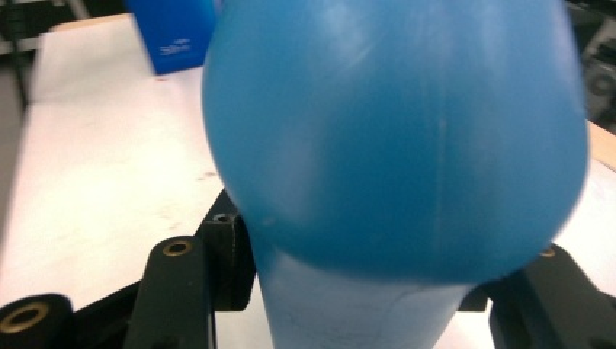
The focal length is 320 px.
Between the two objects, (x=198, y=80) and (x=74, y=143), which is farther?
(x=198, y=80)

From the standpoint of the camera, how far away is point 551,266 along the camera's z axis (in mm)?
66

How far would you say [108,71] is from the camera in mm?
412

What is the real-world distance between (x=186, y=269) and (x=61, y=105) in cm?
40.7

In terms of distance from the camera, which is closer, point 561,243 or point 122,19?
point 561,243

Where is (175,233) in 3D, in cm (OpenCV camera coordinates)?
(-10.4, 4.7, 24.9)

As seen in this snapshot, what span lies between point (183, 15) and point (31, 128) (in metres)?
0.206

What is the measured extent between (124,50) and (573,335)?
0.544 meters

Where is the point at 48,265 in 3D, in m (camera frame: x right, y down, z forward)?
(-0.190, 0.067, 0.230)

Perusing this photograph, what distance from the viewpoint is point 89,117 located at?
34.8 cm

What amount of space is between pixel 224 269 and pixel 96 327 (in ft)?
0.090

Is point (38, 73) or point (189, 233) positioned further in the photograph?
point (38, 73)

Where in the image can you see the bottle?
(395, 137)

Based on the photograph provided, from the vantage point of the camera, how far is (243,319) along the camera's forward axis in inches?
8.09

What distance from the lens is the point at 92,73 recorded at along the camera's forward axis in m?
0.409

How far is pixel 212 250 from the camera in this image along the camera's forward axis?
0.078m

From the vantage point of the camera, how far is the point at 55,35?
48.4 centimetres

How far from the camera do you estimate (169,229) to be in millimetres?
251
